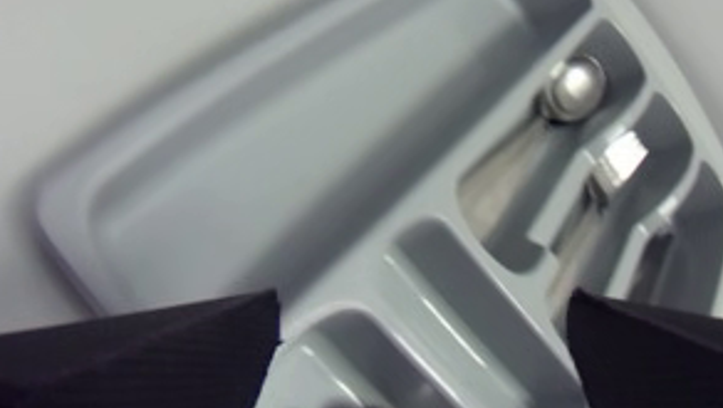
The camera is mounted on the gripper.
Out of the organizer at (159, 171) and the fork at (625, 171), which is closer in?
the organizer

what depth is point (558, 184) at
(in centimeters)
around 30.5 cm

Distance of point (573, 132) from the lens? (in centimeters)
around 35.6 cm

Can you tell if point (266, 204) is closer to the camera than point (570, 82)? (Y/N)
Y

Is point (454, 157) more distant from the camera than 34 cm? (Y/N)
N

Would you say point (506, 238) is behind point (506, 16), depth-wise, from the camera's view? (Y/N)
N

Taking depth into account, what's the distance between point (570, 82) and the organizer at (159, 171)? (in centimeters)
around 27.1 cm

